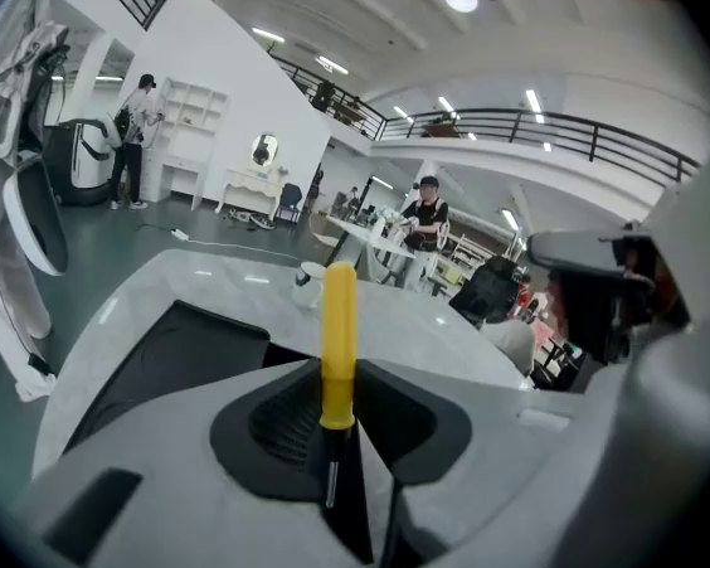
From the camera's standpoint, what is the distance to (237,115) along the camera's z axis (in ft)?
6.491

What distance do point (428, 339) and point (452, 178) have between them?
16.267 ft

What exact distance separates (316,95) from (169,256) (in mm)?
5728

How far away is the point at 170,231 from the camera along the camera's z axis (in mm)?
1563

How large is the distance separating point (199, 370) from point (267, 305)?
243mm

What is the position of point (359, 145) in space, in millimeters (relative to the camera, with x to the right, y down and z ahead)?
(193, -3934, 4605)

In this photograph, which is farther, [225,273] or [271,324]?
[225,273]

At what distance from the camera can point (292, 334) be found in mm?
352

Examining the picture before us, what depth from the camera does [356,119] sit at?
4.270 meters

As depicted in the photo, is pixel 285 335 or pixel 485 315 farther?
pixel 485 315

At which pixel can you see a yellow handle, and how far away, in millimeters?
(339, 328), 101 millimeters

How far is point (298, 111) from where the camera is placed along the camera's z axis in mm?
2433

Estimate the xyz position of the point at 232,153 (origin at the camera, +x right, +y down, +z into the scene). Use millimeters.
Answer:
(-1990, -2134, 2302)

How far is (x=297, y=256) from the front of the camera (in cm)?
253.1

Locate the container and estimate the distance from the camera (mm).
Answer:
(174,352), 147 mm

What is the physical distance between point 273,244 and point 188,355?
261.4 cm

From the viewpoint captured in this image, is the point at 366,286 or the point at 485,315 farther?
the point at 485,315

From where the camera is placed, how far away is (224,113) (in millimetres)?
1863

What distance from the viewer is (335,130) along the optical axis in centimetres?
405.3
